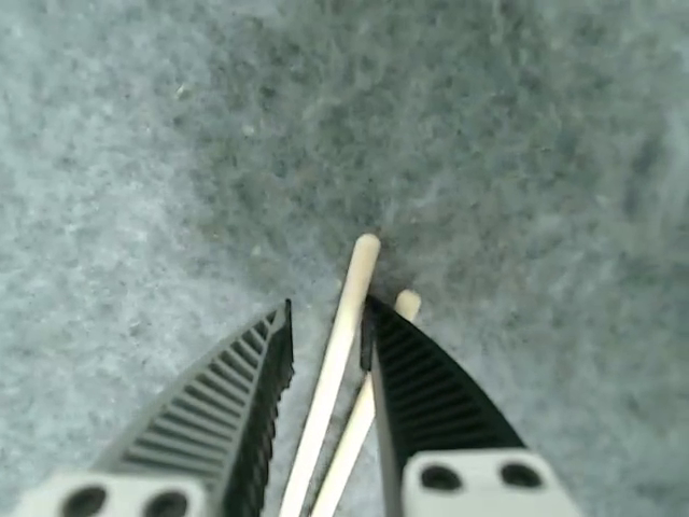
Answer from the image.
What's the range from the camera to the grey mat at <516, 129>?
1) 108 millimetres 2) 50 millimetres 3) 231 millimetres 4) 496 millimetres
1) 108 millimetres
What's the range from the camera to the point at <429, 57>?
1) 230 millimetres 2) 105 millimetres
2) 105 millimetres
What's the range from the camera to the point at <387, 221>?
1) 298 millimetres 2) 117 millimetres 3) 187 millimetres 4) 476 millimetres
2) 117 millimetres
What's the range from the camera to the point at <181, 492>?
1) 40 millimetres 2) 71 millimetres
2) 71 millimetres
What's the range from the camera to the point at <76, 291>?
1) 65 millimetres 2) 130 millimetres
2) 130 millimetres
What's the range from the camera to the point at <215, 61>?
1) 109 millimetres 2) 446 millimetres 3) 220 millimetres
1) 109 millimetres
